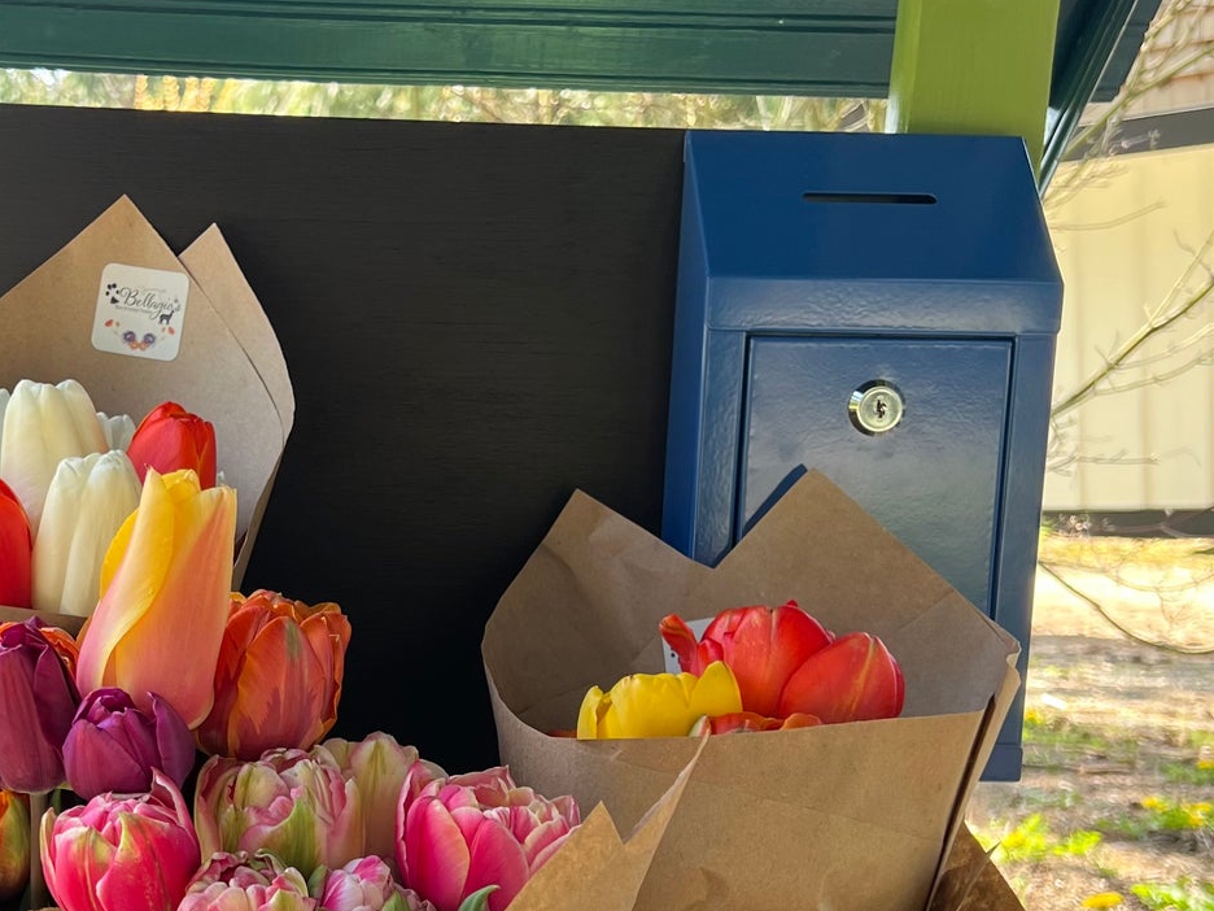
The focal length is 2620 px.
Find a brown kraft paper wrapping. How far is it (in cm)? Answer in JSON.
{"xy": [745, 851], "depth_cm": 87.6}
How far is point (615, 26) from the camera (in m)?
1.535
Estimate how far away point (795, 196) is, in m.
1.169
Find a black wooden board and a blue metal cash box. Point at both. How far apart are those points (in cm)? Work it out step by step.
Black wooden board: pixel (339, 242), depth ≈ 120.1 cm
Blue metal cash box: pixel (868, 349), depth ≈ 115.5 cm
Difference across the image ≈ 24.1 cm
Depth difference = 120.1 - 115.5 = 4.6 cm
Straight-line distance = √(difference across the image² + depth difference²) = √(24.1² + 4.6²) = 24.5 cm
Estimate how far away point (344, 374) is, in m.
1.218
